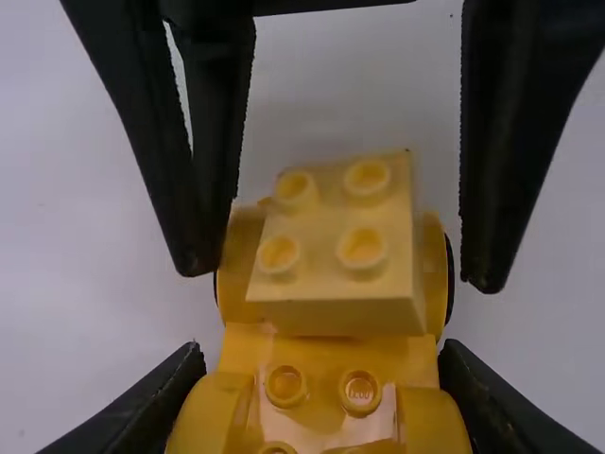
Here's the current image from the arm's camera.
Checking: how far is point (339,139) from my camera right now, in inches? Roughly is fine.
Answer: 6 in
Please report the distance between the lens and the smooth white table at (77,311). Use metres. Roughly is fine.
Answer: 0.12 m
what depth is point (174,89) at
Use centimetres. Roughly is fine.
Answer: 7 cm
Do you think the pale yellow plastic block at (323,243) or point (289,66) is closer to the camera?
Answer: the pale yellow plastic block at (323,243)
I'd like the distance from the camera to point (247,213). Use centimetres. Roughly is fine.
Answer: 10 cm
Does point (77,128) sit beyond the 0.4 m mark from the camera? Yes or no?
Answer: no
